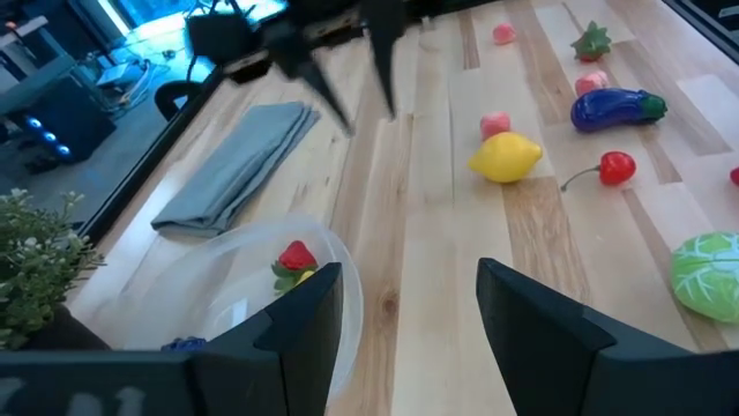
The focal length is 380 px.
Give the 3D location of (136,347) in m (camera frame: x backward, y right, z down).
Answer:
(-0.335, -0.214, 0.122)

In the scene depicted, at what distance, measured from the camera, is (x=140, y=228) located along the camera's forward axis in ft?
1.539

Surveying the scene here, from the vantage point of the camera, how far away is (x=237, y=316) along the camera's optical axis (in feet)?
1.071

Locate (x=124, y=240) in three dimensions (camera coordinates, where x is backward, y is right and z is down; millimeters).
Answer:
(-460, -309, 36)

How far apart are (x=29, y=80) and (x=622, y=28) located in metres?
3.888

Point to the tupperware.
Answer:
(258, 304)

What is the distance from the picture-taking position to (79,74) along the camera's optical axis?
3.008 metres

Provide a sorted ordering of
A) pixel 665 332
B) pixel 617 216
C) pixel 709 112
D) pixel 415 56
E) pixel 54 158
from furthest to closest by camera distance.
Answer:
pixel 54 158, pixel 415 56, pixel 709 112, pixel 617 216, pixel 665 332

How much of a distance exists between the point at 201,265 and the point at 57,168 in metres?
3.474

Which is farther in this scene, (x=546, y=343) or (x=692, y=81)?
(x=692, y=81)

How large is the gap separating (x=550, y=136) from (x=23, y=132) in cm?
361.7

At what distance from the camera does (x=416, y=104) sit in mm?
481

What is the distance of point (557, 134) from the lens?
36.9 centimetres

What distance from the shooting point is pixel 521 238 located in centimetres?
29.9

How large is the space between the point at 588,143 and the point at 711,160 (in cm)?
9.0

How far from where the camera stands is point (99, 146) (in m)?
2.997

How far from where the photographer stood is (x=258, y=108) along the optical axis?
575 mm

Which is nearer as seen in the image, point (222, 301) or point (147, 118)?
point (222, 301)
